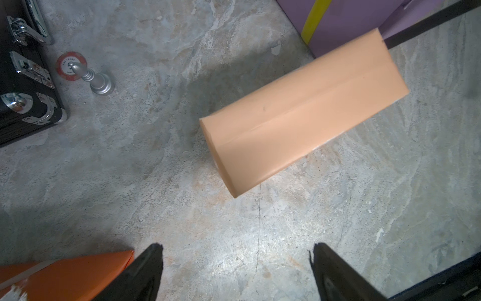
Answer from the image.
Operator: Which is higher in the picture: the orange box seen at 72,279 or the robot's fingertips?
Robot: The robot's fingertips are higher in the picture.
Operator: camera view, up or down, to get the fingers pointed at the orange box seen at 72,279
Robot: It's down.
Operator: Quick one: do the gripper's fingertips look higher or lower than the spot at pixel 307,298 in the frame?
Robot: The gripper's fingertips are higher in the frame.
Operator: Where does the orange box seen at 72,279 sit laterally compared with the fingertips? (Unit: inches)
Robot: I'd say 6.5 inches left.
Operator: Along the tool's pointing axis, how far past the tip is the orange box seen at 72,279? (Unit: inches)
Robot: 1.4 inches ahead.
